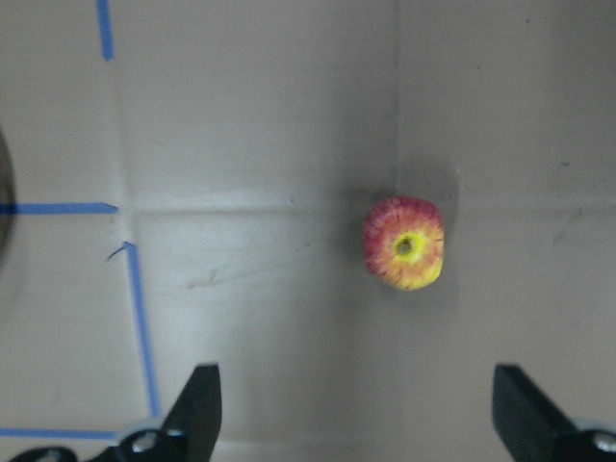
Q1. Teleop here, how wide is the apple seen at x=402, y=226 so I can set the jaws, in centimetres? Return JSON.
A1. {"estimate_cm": 5.4}

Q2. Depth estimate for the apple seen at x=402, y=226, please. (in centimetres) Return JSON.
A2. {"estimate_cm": 30.7}

